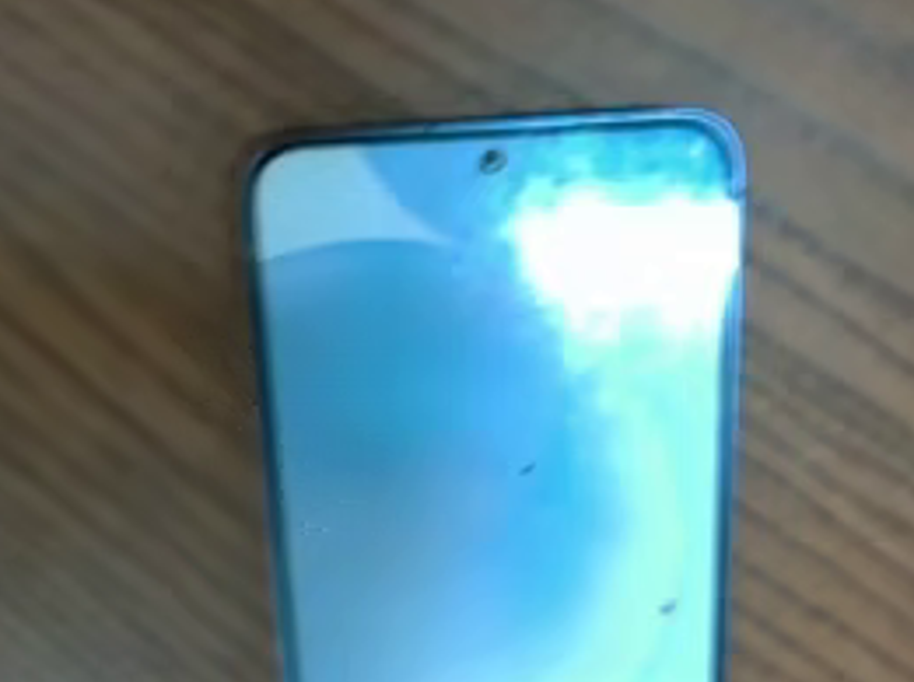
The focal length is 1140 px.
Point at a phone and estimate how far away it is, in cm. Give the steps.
Position in the image: (492, 260)
Endpoints: (278, 574), (725, 542)
Apparent span = √((725 - 278)² + (574 - 542)²) = 448 px
Physical span ≈ 7.5 cm
Distance from the camera = focal length × physical span / apparent span = 1140 × 7.5 / 448 = 19.1 cm
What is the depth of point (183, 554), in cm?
19.3
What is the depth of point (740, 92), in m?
0.179
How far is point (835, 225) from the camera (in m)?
0.187
